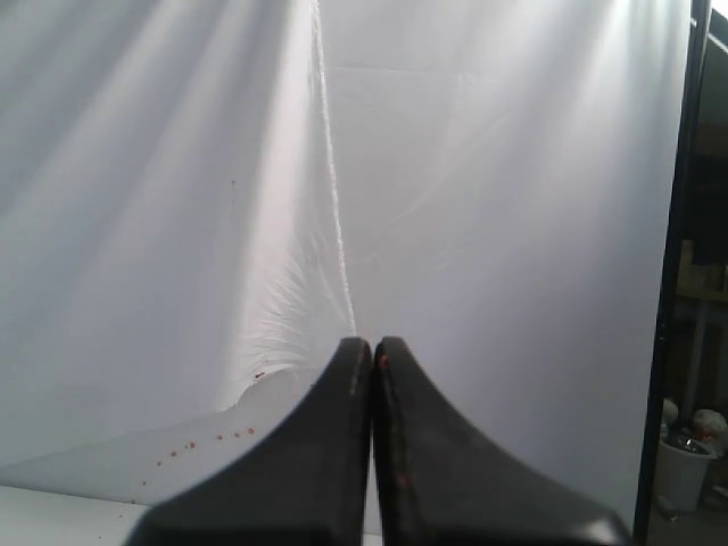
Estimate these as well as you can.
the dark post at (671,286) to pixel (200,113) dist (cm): 70
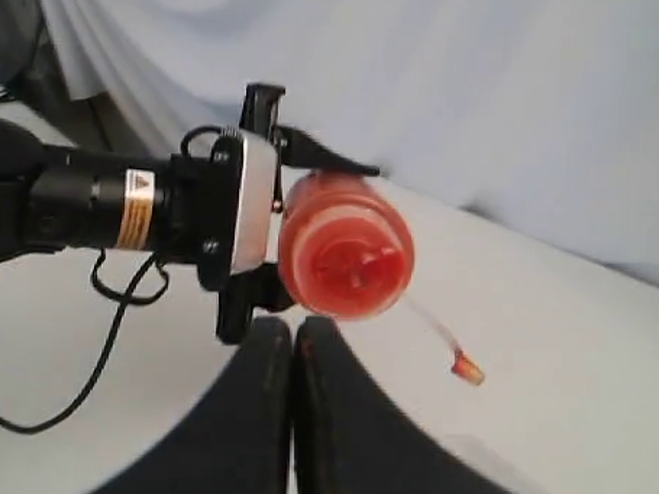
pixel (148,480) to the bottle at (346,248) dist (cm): 28
